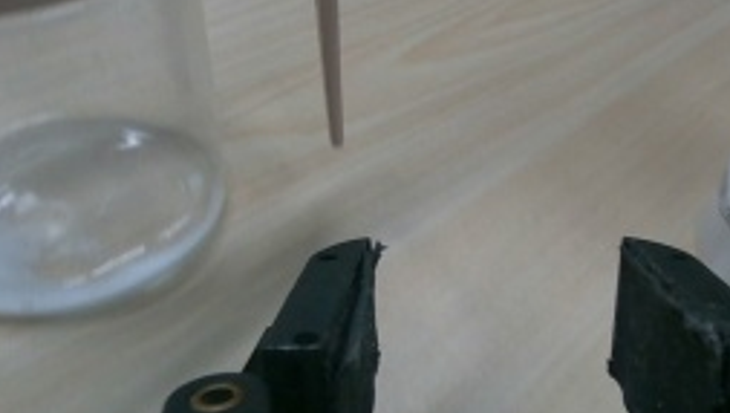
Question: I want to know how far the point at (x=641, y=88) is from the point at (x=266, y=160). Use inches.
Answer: The distance is about 5.9 in.

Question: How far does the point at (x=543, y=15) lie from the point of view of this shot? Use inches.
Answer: About 10.7 in from the camera.

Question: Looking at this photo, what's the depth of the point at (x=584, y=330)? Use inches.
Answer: It's roughly 6.2 in from the lens.

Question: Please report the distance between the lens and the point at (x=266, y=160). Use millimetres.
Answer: 196 mm.

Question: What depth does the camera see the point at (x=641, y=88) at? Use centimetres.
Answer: It's about 23.8 cm away.

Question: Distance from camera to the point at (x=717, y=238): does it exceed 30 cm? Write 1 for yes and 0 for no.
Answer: 0

